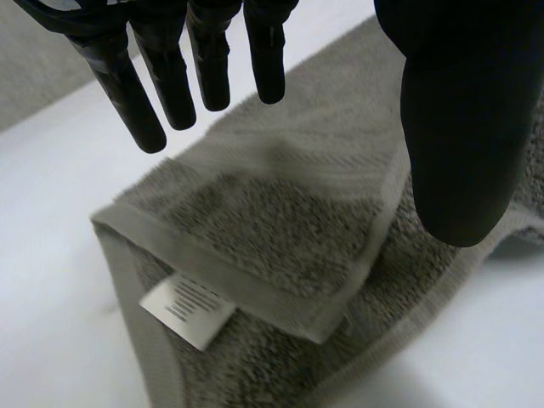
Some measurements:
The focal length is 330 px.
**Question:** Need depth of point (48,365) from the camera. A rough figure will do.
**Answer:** About 22 cm.

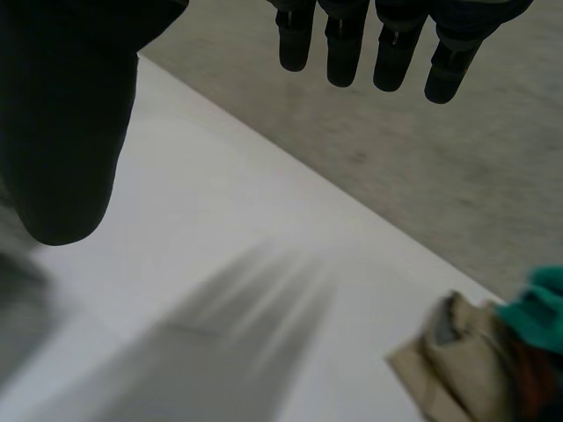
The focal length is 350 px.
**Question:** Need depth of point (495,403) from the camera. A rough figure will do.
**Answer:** About 25 cm.

